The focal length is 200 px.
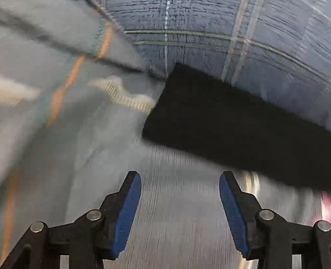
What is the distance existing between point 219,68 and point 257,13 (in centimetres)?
9.3

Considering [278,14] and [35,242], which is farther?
[278,14]

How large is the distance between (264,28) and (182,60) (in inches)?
4.56

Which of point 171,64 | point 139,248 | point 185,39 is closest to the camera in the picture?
point 139,248

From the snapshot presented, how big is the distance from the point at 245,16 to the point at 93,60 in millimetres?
174

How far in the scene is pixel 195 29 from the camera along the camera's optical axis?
0.214 m

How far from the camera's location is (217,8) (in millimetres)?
190

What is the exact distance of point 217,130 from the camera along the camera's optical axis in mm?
218

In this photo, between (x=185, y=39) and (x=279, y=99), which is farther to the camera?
(x=279, y=99)

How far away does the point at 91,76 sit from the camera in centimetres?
16.9

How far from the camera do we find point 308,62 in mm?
213

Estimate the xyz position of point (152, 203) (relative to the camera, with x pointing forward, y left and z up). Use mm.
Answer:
(186, 13, -66)

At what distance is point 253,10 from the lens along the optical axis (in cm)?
18.3

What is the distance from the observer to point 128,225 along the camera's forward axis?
0.088 m

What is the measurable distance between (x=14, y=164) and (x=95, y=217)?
8.2cm

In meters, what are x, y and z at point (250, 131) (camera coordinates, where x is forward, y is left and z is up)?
(0.223, -0.100, 0.003)

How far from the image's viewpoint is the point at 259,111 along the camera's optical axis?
0.235 metres

